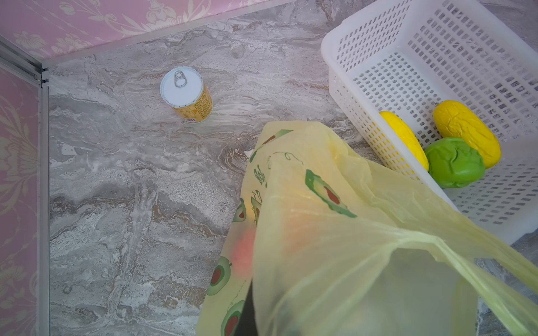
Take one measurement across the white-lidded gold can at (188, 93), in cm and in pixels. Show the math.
True size ≈ 6.9 cm
Edge pixels: (173, 108), (202, 80)
Apparent size = √((202 − 173)² + (108 − 80)²) = 40 px
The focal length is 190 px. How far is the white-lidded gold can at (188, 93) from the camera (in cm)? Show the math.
Distance = focal length × true size / apparent size = 190 × 6.9 / 40 = 32.8 cm
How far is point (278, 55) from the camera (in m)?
0.413
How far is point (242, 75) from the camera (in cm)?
40.2
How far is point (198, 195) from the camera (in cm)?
34.4
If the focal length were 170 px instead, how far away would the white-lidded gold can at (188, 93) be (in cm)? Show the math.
Distance = focal length × true size / apparent size = 170 × 6.9 / 40 = 29.3 cm
